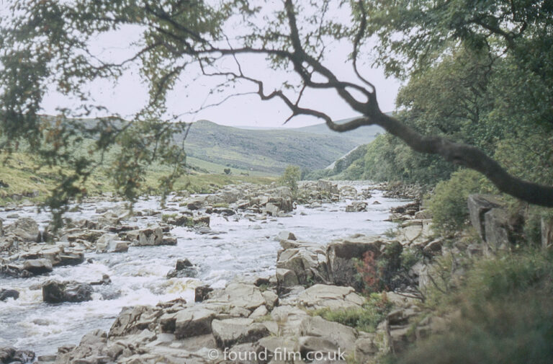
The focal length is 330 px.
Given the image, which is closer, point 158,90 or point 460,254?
point 158,90

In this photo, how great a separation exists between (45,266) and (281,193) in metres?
37.3

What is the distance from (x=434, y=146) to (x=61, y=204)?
22.9ft

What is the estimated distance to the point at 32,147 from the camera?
6.24 meters

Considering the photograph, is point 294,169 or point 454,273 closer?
point 454,273

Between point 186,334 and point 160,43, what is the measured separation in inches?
314

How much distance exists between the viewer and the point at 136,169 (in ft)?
22.5

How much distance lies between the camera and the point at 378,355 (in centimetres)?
616

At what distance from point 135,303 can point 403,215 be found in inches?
888

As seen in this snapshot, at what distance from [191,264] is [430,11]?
16.7m

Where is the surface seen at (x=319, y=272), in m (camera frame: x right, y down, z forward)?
(1.93, 4.10, 14.69)

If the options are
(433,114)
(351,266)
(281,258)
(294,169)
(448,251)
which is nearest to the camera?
(448,251)

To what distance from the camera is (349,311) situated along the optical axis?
9.18 m

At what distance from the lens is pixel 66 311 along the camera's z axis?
13.6m

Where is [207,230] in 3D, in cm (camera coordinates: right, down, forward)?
(-635, 446, 3006)

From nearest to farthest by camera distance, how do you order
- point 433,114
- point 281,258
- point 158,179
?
point 158,179 → point 281,258 → point 433,114

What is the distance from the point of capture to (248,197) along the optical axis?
54.8 meters

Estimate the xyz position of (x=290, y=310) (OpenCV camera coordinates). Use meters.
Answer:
(0.44, 4.02, 10.20)

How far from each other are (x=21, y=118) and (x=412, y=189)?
60.4 metres

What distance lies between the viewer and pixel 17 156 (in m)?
77.4

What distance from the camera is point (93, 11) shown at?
7.12 metres

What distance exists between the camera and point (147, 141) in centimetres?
703

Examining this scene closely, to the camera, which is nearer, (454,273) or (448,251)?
(454,273)
